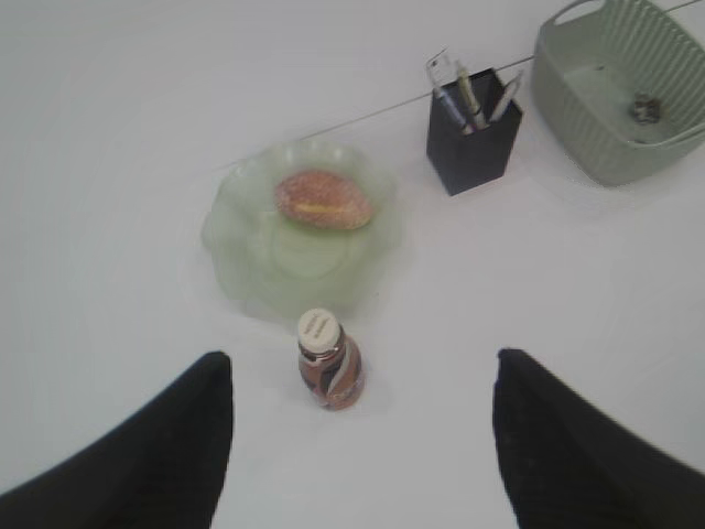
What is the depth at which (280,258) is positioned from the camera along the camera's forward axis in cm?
61.5

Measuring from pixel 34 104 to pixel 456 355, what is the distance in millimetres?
658

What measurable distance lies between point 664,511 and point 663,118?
70.7 cm

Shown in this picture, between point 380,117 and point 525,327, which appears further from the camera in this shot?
point 380,117

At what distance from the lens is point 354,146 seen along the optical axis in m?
0.682

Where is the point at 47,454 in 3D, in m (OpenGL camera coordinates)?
(-0.300, -0.205, -0.538)

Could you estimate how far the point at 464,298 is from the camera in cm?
57.9

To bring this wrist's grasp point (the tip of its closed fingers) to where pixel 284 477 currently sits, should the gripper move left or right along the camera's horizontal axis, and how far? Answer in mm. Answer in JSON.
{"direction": "left", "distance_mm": 66}

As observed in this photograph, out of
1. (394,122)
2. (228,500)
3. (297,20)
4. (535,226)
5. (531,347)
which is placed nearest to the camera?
(228,500)

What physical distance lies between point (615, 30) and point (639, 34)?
0.028m

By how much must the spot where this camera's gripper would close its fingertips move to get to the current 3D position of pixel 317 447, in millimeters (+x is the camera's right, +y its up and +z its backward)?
(-36, -161, -399)

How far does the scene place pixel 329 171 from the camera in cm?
61.1

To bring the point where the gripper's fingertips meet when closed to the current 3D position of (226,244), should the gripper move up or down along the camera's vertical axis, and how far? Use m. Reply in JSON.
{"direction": "up", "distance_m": 0.034}

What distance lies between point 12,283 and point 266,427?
13.71 inches

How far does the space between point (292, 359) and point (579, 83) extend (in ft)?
1.640

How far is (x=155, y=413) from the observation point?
9.0cm

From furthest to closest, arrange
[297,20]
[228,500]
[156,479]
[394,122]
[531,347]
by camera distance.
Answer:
[297,20] → [394,122] → [531,347] → [228,500] → [156,479]

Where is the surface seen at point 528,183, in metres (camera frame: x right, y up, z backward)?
(0.206, 0.074, -0.638)

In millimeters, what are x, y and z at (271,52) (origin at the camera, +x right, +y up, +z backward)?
(-115, 273, -767)

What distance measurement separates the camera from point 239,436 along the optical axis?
53.0cm

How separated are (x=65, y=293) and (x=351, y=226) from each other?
33.3 cm

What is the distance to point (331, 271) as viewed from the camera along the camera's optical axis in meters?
0.603

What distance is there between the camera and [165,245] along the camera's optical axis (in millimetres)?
637

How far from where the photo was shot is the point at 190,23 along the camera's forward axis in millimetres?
806

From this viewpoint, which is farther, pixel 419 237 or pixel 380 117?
pixel 380 117

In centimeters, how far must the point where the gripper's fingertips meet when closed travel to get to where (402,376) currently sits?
44.0

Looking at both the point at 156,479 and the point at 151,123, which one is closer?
the point at 156,479
